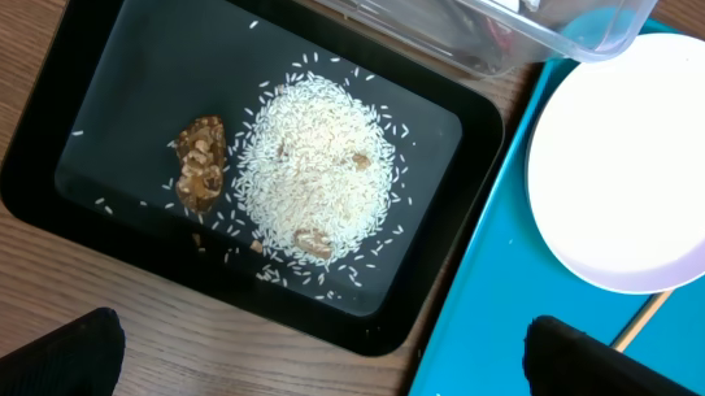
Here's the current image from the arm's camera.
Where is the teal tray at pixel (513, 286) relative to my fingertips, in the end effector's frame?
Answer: right: 14.4 centimetres, then down: 14.1 centimetres, then forward: 18.4 centimetres
